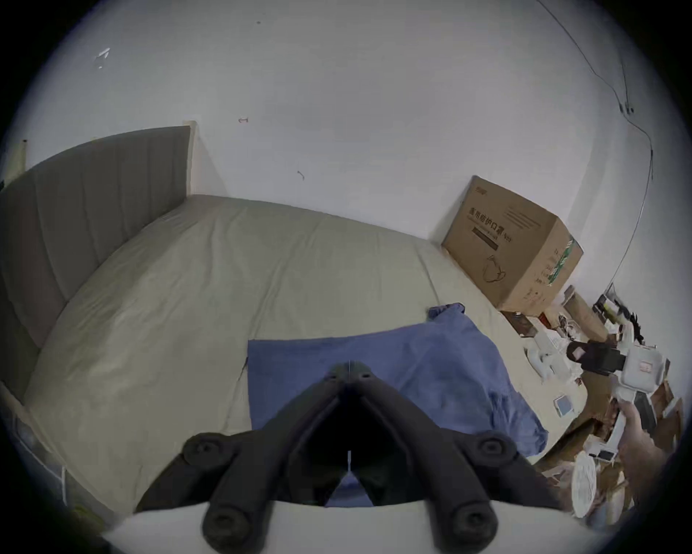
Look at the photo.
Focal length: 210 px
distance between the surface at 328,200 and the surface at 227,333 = 0.80 metres.
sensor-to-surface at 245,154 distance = 0.77 metres.
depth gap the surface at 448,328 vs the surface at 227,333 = 0.17 metres.
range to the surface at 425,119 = 0.77 metres.
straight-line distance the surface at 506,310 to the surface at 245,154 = 1.37 metres.
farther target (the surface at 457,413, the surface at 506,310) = The surface at 506,310.
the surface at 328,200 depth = 0.97 metres.
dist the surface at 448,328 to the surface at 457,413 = 0.25 metres.
